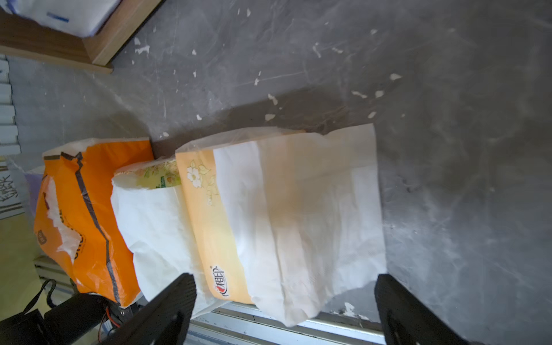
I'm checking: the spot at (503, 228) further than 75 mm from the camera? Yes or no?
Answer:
Yes.
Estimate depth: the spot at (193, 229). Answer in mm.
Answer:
154 mm.
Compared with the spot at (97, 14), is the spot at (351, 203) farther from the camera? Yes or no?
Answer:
No.
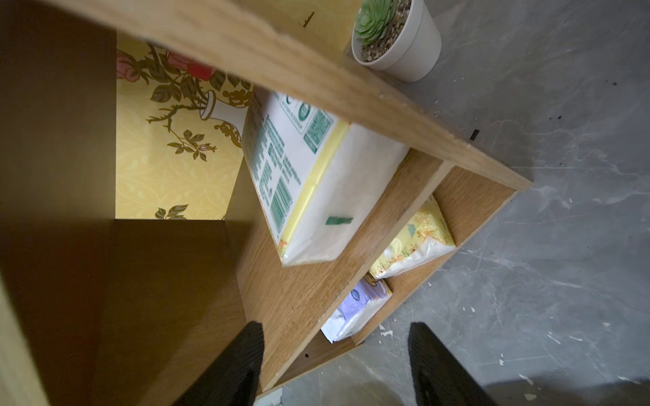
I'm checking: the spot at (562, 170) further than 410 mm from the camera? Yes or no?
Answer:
No.
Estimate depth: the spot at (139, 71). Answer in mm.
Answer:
380 mm.
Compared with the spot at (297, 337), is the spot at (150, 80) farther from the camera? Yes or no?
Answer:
Yes.
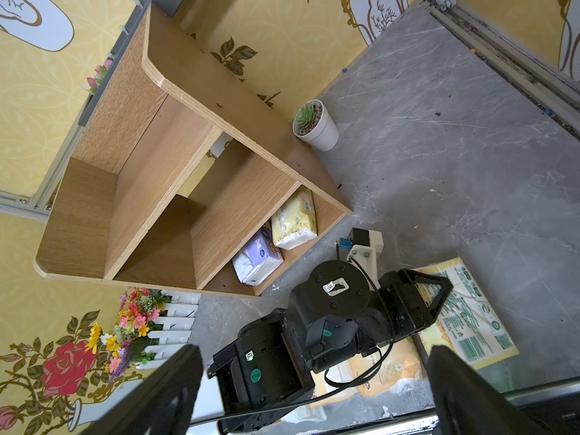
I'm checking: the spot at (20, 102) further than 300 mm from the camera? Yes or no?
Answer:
Yes.
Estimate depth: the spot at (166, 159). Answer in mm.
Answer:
379 mm.
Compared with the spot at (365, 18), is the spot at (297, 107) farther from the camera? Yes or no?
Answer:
Yes.
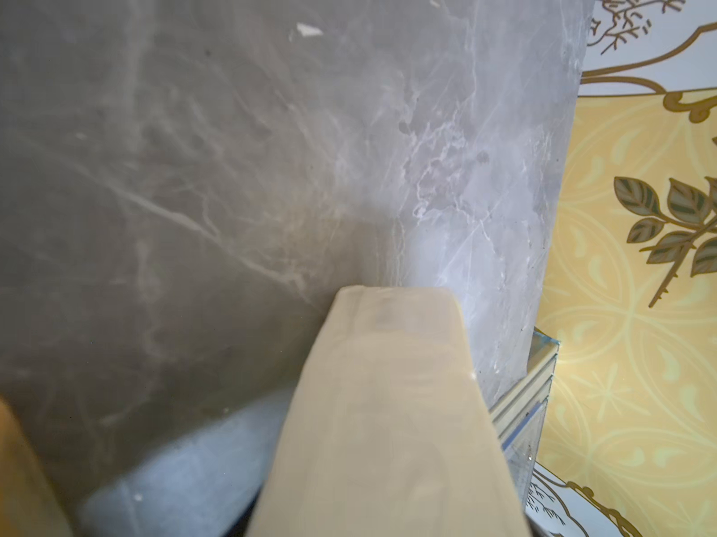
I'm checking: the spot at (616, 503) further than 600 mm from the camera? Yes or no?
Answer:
No.
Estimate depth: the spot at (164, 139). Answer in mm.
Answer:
80 mm.
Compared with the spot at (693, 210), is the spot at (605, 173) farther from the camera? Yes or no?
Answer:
Yes.
